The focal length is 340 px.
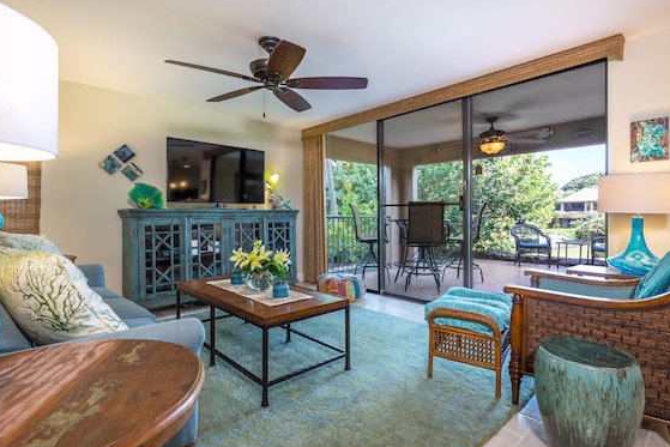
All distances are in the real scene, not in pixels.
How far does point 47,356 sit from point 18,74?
714mm

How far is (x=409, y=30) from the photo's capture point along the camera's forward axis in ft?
7.82

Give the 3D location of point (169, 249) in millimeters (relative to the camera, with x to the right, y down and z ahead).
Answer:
(-1722, 271, 3567)

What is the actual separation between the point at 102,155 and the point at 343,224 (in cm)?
345

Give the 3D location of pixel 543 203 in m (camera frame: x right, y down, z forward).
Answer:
(2.71, -0.27, 4.39)

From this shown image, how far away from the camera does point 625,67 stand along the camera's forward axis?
8.29 feet

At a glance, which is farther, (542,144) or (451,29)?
(542,144)

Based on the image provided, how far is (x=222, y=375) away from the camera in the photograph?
2163mm

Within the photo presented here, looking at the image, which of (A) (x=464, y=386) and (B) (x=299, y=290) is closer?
(A) (x=464, y=386)

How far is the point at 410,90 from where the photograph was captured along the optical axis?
3.54 m

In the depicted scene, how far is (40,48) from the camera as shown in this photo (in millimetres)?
646

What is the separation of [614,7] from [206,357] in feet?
11.8

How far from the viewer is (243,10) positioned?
2126 millimetres

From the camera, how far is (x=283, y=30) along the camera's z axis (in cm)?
236

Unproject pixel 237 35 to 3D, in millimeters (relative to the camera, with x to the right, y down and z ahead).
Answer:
(-699, -1359, 2424)

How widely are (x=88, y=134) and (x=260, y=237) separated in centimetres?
205

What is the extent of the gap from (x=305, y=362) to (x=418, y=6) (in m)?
2.43

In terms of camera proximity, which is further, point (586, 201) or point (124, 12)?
point (586, 201)

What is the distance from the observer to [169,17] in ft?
7.24

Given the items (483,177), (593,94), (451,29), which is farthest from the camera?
(483,177)

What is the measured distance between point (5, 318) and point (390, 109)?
368 cm

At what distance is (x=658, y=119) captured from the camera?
2.40 meters

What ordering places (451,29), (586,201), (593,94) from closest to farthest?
(451,29) < (593,94) < (586,201)
